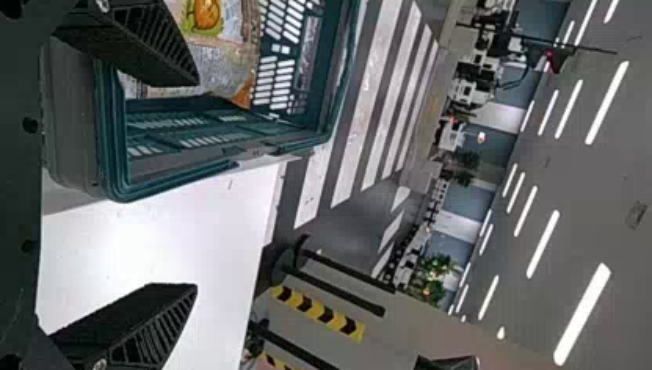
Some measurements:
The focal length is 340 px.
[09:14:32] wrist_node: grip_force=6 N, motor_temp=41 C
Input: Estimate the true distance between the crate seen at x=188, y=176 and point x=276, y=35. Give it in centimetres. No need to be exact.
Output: 28 cm.
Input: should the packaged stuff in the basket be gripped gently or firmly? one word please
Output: gently
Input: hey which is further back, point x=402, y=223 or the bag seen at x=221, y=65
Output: Point x=402, y=223.
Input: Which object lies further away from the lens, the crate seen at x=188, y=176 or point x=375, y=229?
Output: Point x=375, y=229.
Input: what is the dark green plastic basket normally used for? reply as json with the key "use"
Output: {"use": "holding and carrying items, such as groceries"}
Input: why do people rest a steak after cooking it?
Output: so it keeps its juices when cut
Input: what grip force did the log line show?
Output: 6 N
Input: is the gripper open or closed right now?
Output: the gripper is open, with its two black fingers spread well apart.
